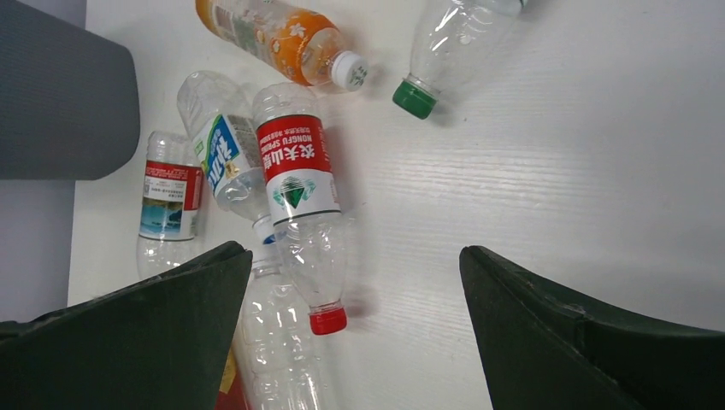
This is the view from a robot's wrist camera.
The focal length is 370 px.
> Suppose this photo were printed on window glass so it reads correctly from indoors. Seen from indoors, is the green cap at pixel [416, 102] to the left or right of the orange bottle at pixel [285, 33]?
right
> Which way, left or right in the camera view, would the green cap at pixel [416, 102] need to slide to close the horizontal gap with the orange bottle at pixel [285, 33]?
left
